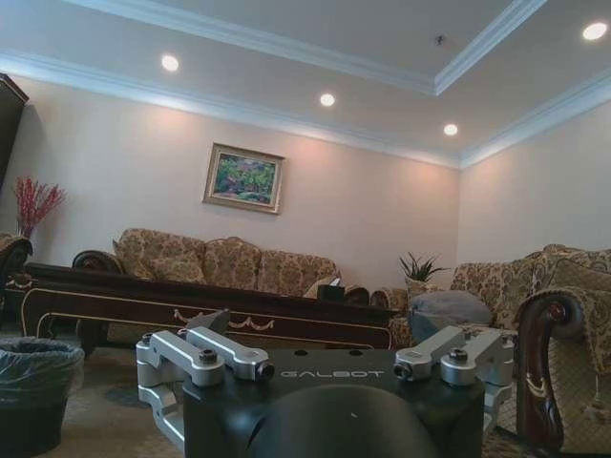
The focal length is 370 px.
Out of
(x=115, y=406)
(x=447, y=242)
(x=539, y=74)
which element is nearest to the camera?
(x=115, y=406)

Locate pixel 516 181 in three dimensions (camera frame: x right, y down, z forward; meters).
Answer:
(2.161, -0.498, 3.703)

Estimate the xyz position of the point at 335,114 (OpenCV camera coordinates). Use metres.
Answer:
(0.380, -1.270, 4.060)

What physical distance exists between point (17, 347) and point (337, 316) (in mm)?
1253

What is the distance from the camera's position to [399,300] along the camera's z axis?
9.151 ft

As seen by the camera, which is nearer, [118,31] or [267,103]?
[118,31]

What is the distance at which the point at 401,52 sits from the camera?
10.250 feet

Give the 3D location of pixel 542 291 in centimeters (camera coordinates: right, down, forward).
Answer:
(98.6, 24.5, 150.6)

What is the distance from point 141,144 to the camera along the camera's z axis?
12.363 ft

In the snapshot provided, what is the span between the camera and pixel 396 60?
3.24m

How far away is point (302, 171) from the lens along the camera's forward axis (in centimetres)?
412.4

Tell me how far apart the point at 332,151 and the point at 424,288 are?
2084mm

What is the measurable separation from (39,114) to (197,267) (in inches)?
86.07

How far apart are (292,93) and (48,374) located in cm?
330.9

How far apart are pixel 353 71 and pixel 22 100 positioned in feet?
10.15

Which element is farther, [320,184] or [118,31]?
[320,184]

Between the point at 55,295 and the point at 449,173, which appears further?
the point at 449,173

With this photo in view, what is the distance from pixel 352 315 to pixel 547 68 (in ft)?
8.73

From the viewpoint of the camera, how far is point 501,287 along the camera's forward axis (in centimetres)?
254.5

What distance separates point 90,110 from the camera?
145.81 inches

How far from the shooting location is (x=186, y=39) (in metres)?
3.10

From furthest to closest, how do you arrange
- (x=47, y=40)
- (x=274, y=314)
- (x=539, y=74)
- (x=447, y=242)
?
(x=447, y=242), (x=47, y=40), (x=539, y=74), (x=274, y=314)

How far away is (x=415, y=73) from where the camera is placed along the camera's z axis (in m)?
3.39
